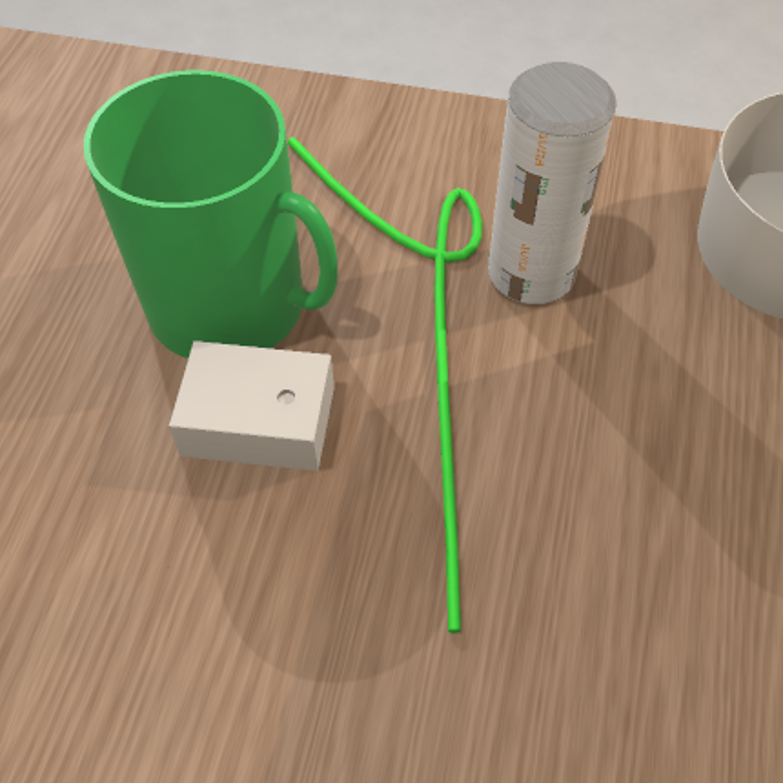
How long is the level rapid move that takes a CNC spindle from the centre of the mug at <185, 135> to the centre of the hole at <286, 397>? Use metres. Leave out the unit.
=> 0.101
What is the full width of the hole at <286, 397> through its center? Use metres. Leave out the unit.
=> 0.009
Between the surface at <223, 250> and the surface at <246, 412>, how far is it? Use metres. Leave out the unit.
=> 0.082
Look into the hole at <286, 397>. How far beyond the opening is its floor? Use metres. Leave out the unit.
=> 0.004
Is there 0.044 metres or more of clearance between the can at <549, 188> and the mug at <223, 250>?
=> yes
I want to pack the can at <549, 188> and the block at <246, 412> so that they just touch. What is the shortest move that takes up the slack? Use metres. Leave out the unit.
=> 0.117
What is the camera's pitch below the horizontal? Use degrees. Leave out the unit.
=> 56
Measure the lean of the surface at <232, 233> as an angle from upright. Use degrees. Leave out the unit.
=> 1
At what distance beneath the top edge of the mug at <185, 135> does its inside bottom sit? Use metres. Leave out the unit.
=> 0.120
